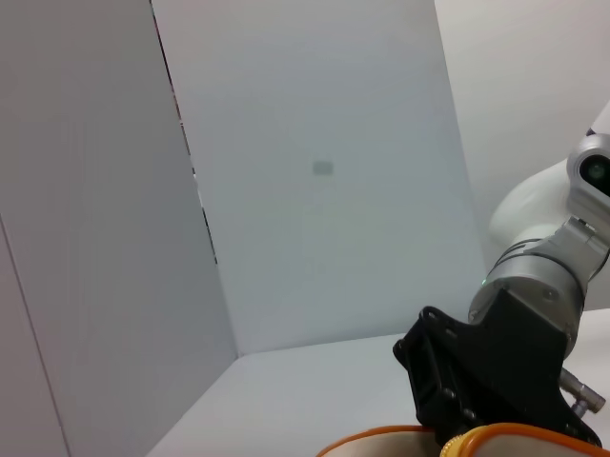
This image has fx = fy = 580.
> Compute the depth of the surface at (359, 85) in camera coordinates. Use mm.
It's about 840 mm away.
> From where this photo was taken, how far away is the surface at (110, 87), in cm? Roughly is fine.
Roughly 74 cm from the viewpoint.
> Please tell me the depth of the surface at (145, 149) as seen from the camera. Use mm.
Estimated at 791 mm.
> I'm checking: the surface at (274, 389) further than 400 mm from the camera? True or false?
True.
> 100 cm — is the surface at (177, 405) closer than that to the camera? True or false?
True.
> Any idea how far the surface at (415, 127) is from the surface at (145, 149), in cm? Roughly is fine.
38 cm or so.
